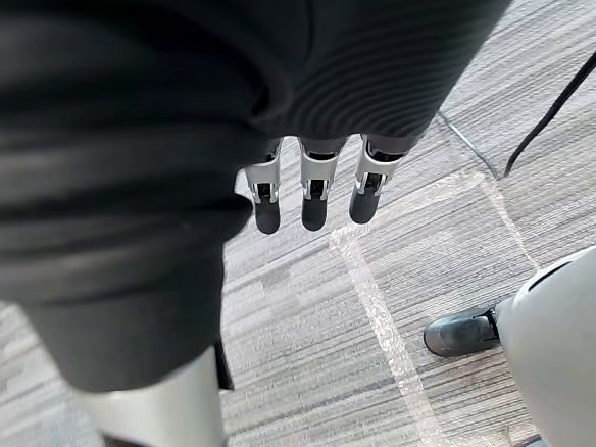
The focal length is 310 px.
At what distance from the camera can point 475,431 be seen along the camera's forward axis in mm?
466

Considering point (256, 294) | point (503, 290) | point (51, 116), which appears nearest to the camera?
point (51, 116)

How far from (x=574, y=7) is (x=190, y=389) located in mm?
860

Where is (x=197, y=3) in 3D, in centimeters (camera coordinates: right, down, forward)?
(-1.1, -2.5, 3.6)

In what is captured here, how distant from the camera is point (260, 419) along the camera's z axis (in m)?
0.59

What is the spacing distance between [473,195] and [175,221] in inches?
24.08

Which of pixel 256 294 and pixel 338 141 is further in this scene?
pixel 256 294

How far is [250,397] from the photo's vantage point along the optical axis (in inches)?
24.01

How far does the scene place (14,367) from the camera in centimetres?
91.7

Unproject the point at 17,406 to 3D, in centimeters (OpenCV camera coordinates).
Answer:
(-84.4, 55.1, 87.3)

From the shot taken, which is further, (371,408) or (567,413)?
(371,408)

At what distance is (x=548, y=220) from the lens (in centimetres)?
50.8

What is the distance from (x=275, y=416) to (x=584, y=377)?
56.1 centimetres

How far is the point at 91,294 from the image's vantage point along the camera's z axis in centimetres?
4.6

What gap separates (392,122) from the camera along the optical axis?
2.94 inches

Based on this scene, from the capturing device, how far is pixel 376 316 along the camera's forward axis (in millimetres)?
562

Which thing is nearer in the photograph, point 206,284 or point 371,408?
point 206,284

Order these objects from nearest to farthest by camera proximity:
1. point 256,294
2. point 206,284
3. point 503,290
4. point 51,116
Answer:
point 51,116 → point 206,284 → point 503,290 → point 256,294

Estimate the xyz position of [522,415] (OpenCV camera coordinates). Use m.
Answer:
(0.339, 0.292, 0.451)

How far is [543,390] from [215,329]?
206 millimetres

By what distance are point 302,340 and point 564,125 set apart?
602 millimetres

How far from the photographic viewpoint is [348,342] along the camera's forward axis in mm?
569

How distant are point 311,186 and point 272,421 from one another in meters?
0.59
